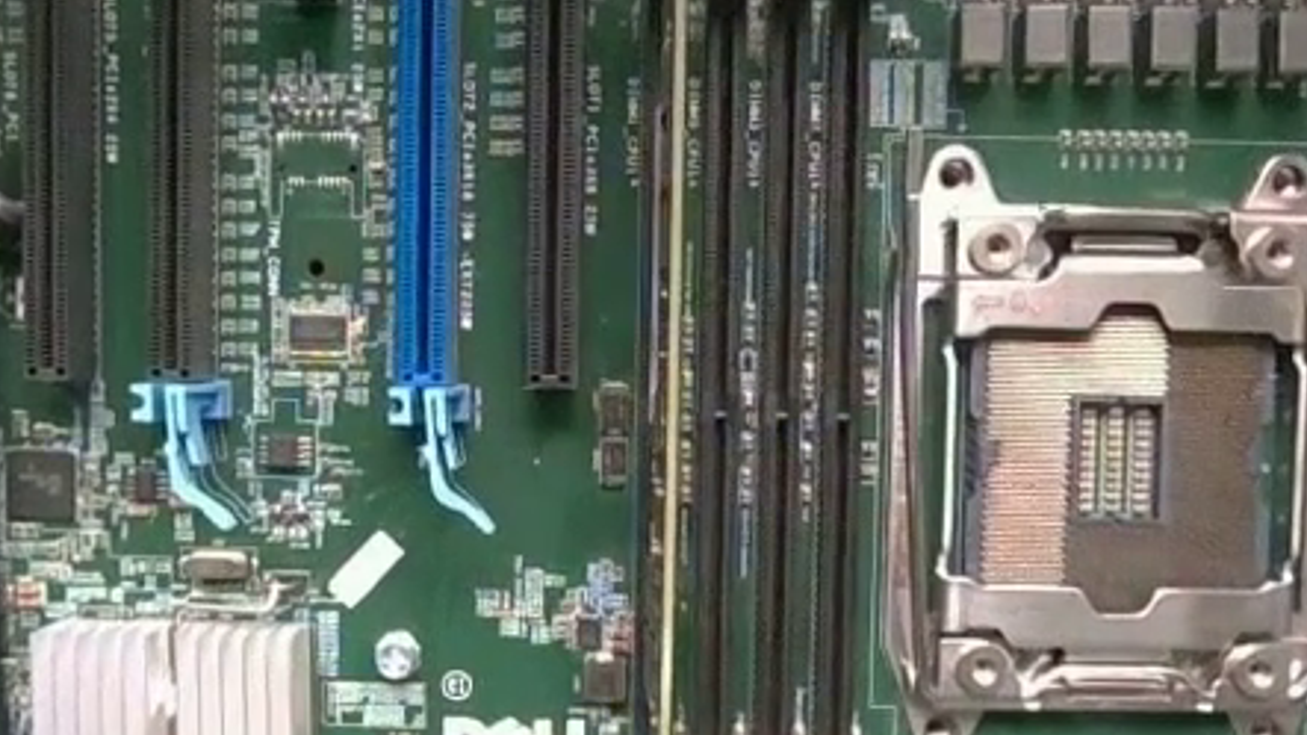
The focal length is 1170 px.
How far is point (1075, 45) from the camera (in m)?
0.191
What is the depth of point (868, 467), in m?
0.194
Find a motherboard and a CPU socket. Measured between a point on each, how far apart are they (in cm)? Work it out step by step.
Motherboard: pixel (659, 234), depth ≈ 19.2 cm
CPU socket: pixel (1119, 376), depth ≈ 19.1 cm
Gap in the image plane ≈ 8.0 cm
Depth gap = 19.2 - 19.1 = 0.1 cm
Distance = sqrt(gap in the image plane^2 + depth gap^2) = sqrt(8.0^2 + 0.1^2) = 8.0 cm
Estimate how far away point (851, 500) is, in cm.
19.2
